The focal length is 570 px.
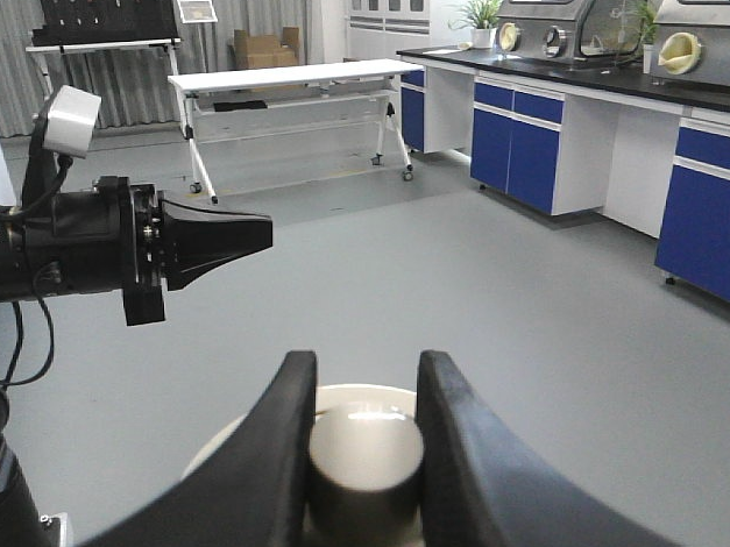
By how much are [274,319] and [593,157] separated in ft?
5.681

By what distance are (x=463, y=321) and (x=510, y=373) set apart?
0.331m

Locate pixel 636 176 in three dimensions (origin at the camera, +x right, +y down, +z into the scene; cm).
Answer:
(128.8, -46.3, 273.9)

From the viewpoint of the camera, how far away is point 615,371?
190.9 centimetres

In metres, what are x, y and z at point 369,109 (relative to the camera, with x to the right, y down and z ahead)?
(0.032, -1.084, 3.782)

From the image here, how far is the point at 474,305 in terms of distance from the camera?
2.289 metres

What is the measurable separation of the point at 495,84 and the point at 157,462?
246.4cm

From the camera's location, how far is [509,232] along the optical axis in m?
2.936

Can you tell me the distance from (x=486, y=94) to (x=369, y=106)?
2.917 ft

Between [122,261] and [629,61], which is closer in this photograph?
[122,261]

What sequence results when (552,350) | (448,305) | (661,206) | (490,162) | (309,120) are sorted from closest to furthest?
1. (552,350)
2. (448,305)
3. (661,206)
4. (490,162)
5. (309,120)

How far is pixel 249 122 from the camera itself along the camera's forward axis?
3.439 metres

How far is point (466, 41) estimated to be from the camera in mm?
3939

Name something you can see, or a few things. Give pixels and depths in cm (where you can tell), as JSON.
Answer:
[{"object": "black counter", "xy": [599, 79], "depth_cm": 247.0}, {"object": "cream-white lid", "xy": [356, 398]}, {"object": "white folding table", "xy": [286, 77]}]

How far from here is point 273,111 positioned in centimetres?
344.5

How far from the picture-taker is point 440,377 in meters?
0.107

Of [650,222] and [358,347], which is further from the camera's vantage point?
[650,222]

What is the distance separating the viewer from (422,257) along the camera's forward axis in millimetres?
2679
